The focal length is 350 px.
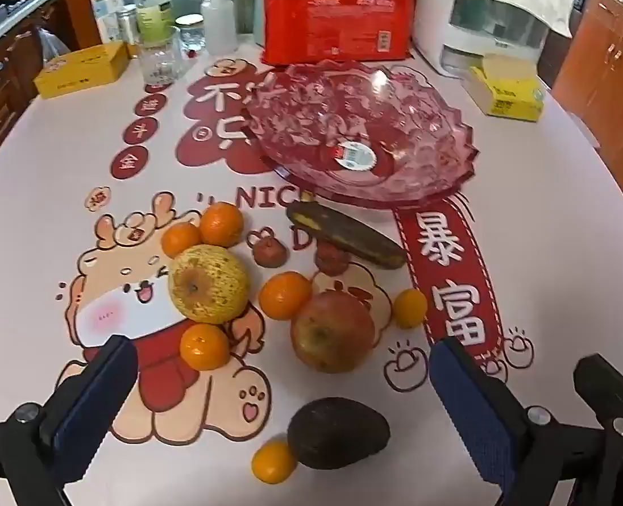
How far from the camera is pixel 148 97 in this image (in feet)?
1.585

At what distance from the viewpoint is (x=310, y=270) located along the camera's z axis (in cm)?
33.9

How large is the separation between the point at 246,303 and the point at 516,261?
31.1 centimetres

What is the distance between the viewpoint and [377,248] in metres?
0.309

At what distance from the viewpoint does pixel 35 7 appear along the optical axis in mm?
1012

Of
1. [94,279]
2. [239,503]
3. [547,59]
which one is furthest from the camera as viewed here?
[547,59]

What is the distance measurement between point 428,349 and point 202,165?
1.074 ft

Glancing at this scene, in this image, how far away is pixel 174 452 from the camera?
0.237 meters

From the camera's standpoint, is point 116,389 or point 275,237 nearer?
point 116,389

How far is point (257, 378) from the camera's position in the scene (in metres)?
0.279

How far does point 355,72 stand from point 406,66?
0.217 meters

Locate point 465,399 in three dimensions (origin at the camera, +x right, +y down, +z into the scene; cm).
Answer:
(4.5, 4.2, 8.7)

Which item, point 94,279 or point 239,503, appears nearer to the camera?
point 239,503

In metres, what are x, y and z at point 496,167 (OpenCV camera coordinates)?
(0.274, -0.121, 0.452)

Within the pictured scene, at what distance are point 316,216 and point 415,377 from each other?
0.561 feet

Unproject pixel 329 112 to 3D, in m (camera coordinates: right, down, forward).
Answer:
(0.028, -0.192, 0.456)

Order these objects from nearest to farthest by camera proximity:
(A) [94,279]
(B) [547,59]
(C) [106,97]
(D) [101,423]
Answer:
(D) [101,423] < (A) [94,279] < (C) [106,97] < (B) [547,59]

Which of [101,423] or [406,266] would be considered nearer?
[101,423]

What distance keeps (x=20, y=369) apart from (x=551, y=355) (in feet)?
1.825

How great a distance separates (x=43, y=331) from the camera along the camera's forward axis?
272 mm

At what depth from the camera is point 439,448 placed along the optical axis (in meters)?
0.256

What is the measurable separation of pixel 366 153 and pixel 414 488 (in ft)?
1.232

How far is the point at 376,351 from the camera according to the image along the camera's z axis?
0.302m
